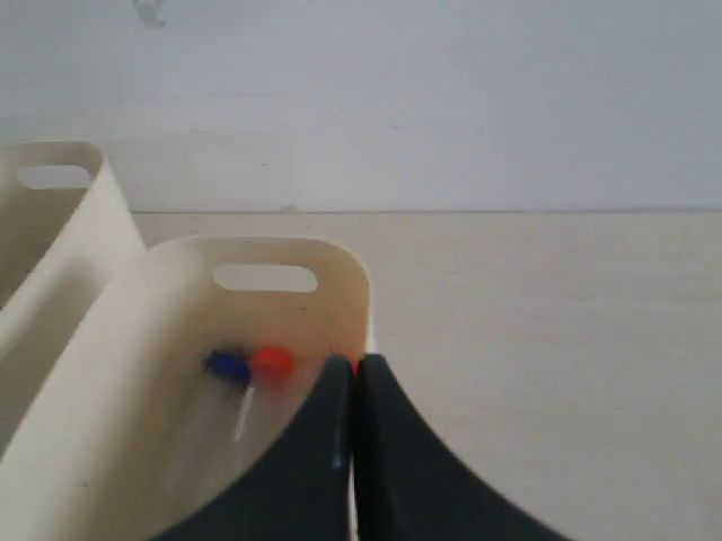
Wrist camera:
Depth to pixel [498, 506], please. Use mm. Roughly is fine. Answer in a sentence.
Answer: The scene depth at pixel [498, 506] is 66 mm.
Pixel [183, 431] — depth in mm? Roughly is fine. Answer in a sentence.
Answer: The picture puts pixel [183, 431] at a depth of 439 mm.
camera to pixel [405, 353] distance pls
Use mm. Roughly is fine. Answer in a sentence.
Answer: Along the camera's viewing axis, pixel [405, 353] is 473 mm out.
